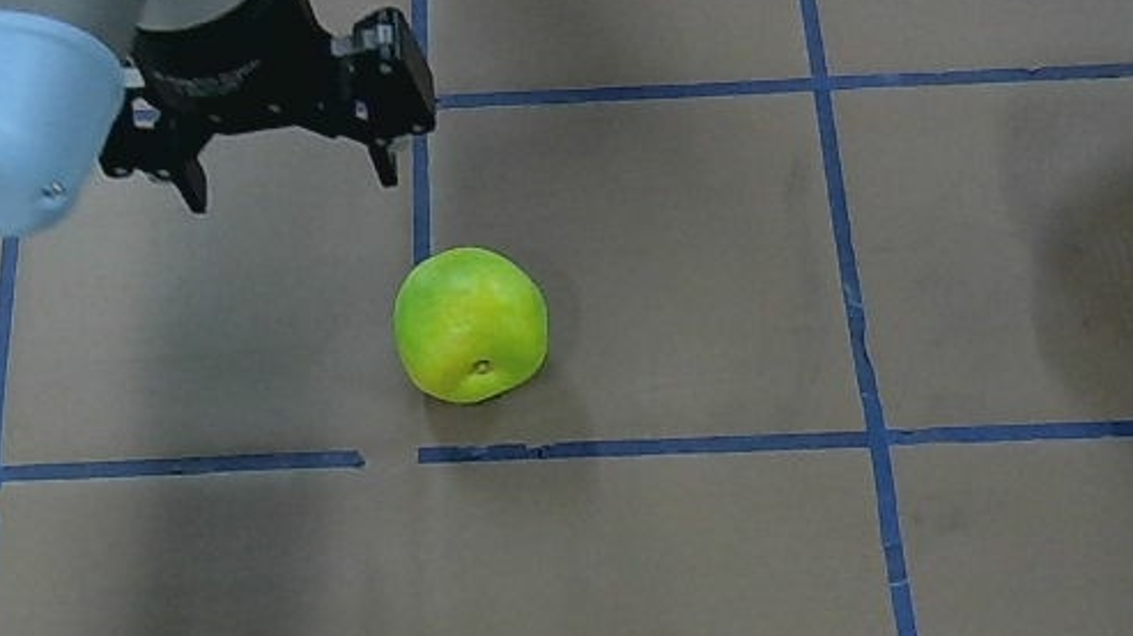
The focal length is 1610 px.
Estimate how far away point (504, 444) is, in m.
0.88
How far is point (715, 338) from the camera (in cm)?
90.4
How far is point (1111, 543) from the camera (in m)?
0.84
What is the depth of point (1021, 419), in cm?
87.3
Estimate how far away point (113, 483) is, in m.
0.89
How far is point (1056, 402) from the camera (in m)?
0.87
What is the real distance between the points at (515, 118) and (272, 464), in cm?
27.0
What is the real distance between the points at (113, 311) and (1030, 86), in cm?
56.1
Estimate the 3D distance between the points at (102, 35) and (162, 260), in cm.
48.4
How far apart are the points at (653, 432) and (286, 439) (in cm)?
20.3
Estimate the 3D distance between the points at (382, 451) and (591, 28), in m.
0.31
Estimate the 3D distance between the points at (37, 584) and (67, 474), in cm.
6.7
